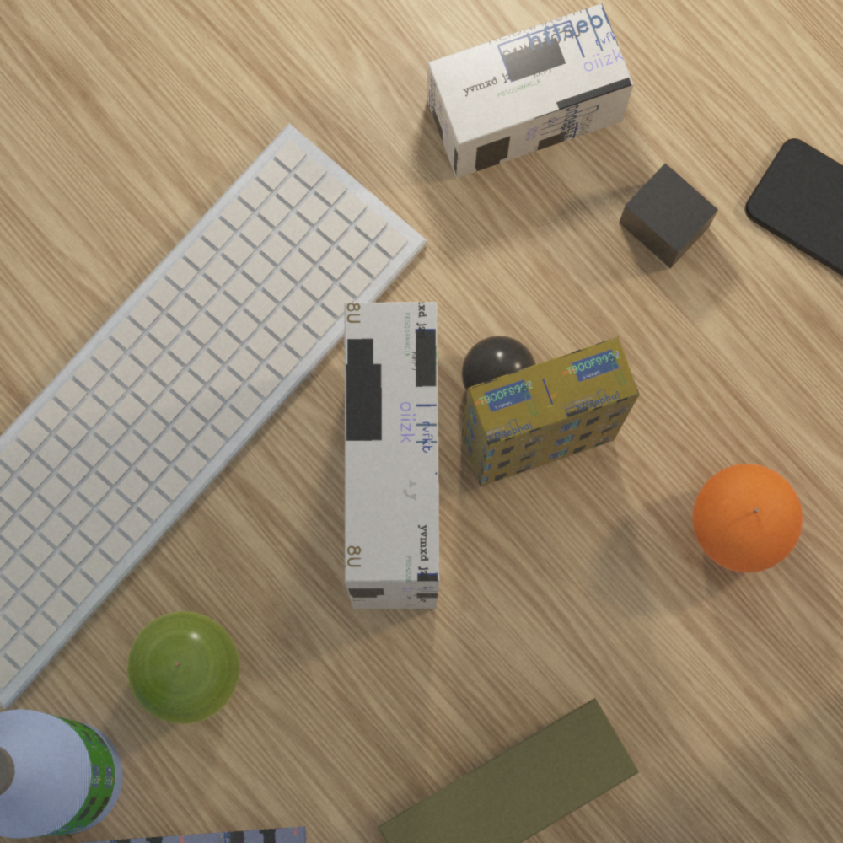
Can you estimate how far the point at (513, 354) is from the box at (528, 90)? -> 0.18 meters
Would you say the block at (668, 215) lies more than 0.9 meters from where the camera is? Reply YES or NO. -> YES
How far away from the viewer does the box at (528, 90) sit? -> 1.50 meters
